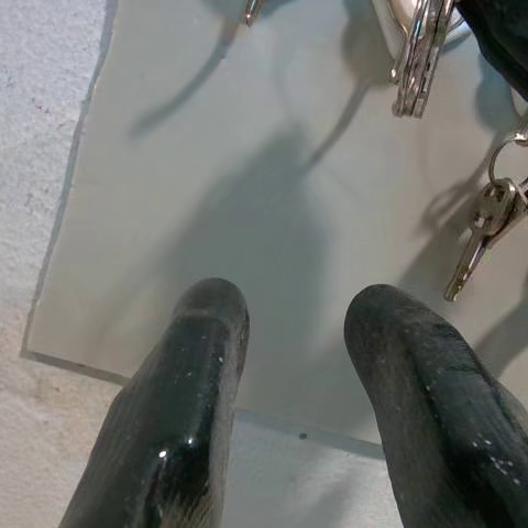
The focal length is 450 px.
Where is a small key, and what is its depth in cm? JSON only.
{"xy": [494, 208], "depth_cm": 19.2}
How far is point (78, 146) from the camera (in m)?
0.176
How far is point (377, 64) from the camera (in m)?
0.177
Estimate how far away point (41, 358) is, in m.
0.201
